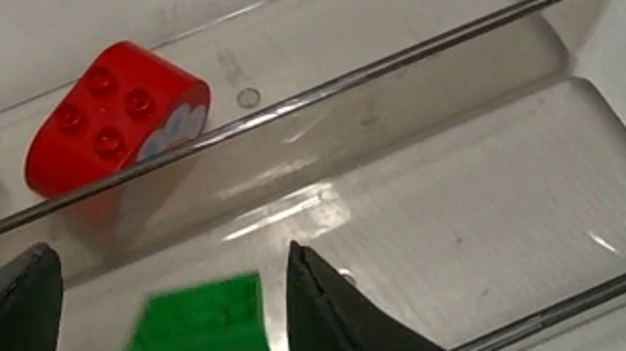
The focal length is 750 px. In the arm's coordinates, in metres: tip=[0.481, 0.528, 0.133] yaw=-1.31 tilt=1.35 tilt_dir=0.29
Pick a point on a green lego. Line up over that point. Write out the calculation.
Green lego: pixel (195, 350)
Going straight down, the gripper lands at: (204, 337)
Offset right in the picture ≈ -0.003 m
Offset up in the picture ≈ -0.003 m
Picture right, in the arm's axes = (cos(yaw), sin(yaw)) = (cos(-1.31), sin(-1.31)) = (0.258, -0.966)
Picture up, in the arm's axes = (-sin(yaw), cos(yaw)) = (0.966, 0.258)
Move = offset right × picture right + offset up × picture up = -0.003 × (0.258, -0.966) + (-0.003) × (0.966, 0.258) = (-0.004, 0.002) m
Target = tip + move = (0.481, 0.528) + (-0.004, 0.002) = (0.477, 0.530) m
Distance to move = √((-0.004)² + 0.002²) = 0.004 m
Lined up before the move (within 0.02 m)? 0.004 < 0.02, so yes
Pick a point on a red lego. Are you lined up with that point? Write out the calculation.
Red lego: pixel (132, 107)
Going straight down, the gripper lands at: (204, 337)
Offset right in the picture ≈ -0.023 m
Offset up in the picture ≈ 0.073 m
Picture right, in the arm's axes = (cos(yaw), sin(yaw)) = (cos(-1.31), sin(-1.31)) = (0.258, -0.966)
Picture up, in the arm's axes = (-sin(yaw), cos(yaw)) = (0.966, 0.258)
Move = offset right × picture right + offset up × picture up = -0.023 × (0.258, -0.966) + 0.073 × (0.966, 0.258) = (0.065, 0.041) m
Target = tip + move = (0.481, 0.528) + (0.065, 0.041) = (0.546, 0.569) m
Distance to move = √(0.065² + 0.041²) = 0.077 m
Lined up (within 0.02 m)? 0.077 ≥ 0.02, so no
